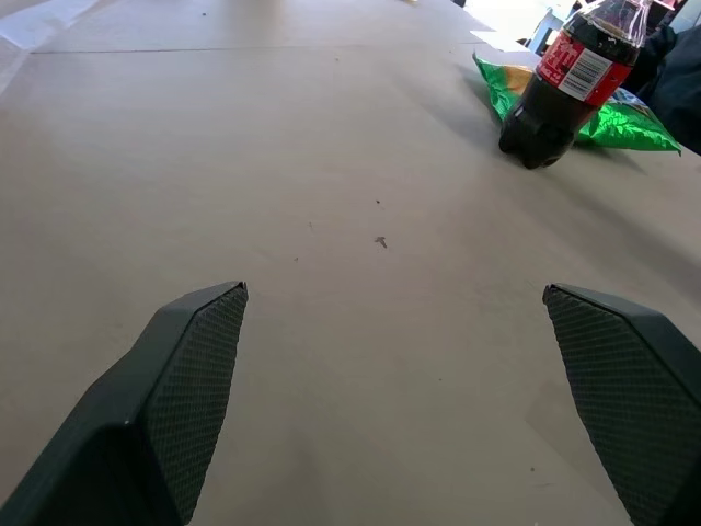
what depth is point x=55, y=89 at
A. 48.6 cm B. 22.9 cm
B.

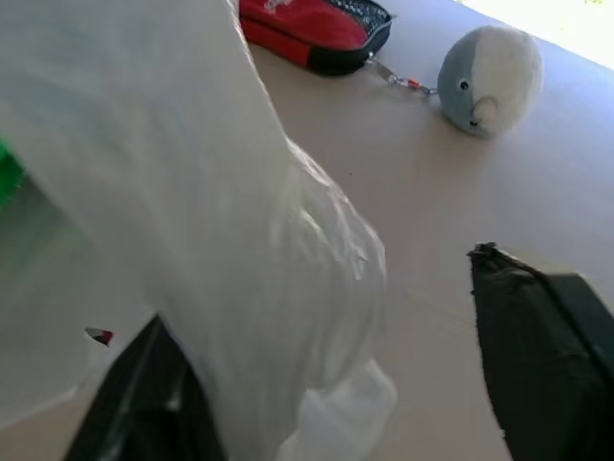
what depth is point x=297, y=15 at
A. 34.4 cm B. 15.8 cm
A.

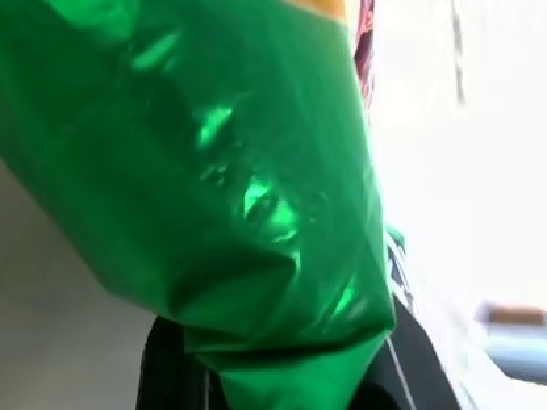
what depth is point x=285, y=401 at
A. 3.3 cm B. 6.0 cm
B.

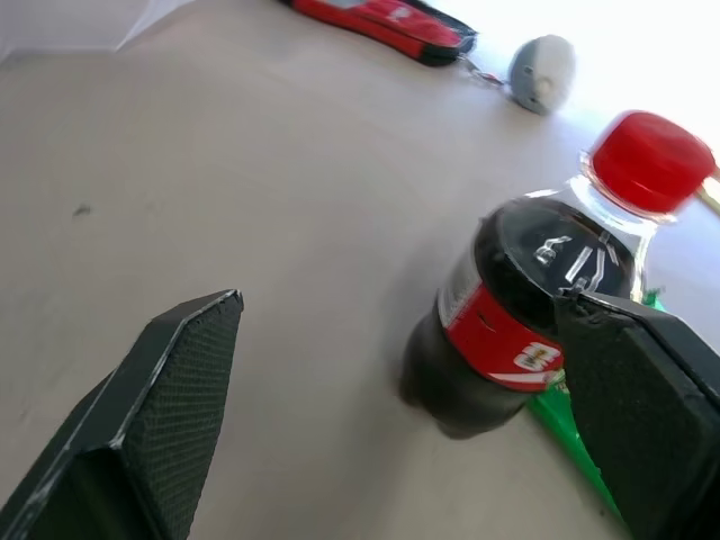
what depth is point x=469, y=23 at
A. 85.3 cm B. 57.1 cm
B.

